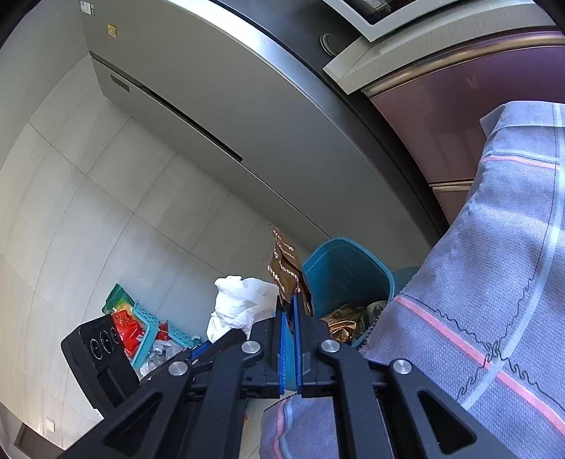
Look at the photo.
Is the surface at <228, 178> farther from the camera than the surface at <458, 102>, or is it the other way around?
The surface at <228, 178>.
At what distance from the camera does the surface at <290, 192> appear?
About 36.2 inches.
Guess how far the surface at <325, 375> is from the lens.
About 2.6 inches.
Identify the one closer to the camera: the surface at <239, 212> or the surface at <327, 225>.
The surface at <327, 225>.
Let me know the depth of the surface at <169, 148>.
About 45.6 inches.
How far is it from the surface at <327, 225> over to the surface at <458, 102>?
About 29.8 inches.
